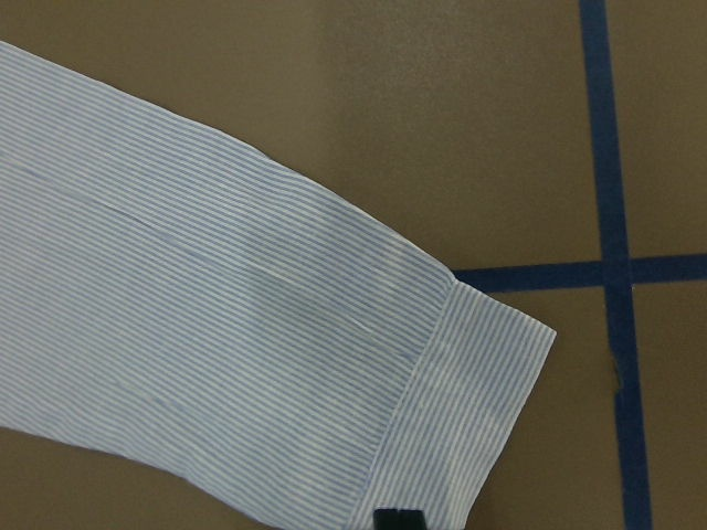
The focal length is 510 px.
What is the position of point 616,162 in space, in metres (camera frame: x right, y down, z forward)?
(0.102, -0.039, 0.199)

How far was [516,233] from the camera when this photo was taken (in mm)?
202

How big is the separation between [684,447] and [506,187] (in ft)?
0.386

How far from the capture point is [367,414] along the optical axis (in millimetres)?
206

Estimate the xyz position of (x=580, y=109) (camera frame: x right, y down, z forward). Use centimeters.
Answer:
(8.9, -6.1, 20.2)

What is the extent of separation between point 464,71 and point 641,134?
7.3cm

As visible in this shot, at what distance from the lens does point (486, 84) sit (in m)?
0.208

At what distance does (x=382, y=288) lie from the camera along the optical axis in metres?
0.207

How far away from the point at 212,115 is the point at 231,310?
0.086 metres

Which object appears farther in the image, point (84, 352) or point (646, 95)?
point (84, 352)

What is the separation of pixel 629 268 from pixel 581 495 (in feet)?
0.288

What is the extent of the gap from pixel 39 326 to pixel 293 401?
12.2cm

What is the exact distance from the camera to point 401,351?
0.674 ft

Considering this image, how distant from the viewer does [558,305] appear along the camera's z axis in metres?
0.198

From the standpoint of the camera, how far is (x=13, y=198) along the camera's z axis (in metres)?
0.237

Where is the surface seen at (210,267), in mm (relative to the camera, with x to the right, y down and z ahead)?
(-62, 2, 220)

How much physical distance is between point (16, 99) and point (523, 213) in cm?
23.7

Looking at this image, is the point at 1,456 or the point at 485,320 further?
the point at 1,456

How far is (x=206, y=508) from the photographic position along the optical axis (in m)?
0.213

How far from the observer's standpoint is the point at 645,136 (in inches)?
7.79

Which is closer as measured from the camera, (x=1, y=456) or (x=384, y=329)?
(x=384, y=329)
